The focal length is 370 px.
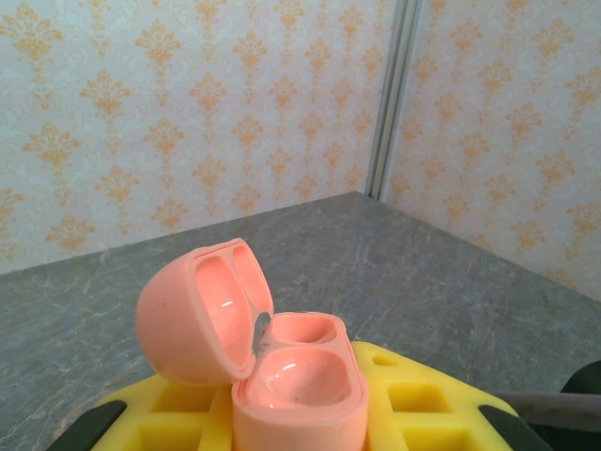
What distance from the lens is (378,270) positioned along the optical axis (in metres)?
0.564

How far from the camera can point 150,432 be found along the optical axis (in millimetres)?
61

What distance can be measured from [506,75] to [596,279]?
0.366 meters

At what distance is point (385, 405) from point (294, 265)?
49.2cm

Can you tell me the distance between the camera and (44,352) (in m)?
0.367

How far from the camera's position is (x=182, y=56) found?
1.687 feet

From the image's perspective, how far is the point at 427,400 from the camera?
0.071 m

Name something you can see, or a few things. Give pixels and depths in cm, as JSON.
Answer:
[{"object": "charging case", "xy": [296, 381], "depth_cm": 6.8}]

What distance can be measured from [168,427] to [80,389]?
1.135ft

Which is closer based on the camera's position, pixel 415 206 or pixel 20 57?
pixel 20 57

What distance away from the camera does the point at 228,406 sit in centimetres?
6.6

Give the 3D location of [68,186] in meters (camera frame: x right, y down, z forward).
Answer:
(-0.303, -0.053, 0.487)

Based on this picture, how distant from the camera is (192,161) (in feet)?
1.922

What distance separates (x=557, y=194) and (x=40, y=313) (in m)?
0.761

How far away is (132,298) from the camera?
455 mm

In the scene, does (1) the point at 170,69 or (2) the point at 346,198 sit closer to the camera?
(1) the point at 170,69

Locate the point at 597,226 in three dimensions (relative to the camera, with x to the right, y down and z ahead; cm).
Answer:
(47.1, 0.1, 57.0)

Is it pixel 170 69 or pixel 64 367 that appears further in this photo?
pixel 170 69
